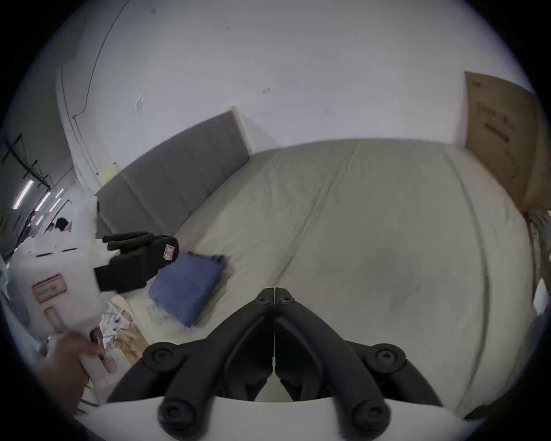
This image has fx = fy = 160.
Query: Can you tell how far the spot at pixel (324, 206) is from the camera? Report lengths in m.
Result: 0.452 metres
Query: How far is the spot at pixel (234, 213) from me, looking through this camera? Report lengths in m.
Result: 0.578 metres
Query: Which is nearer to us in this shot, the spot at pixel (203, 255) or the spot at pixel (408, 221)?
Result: the spot at pixel (408, 221)
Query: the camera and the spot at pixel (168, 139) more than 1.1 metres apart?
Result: no
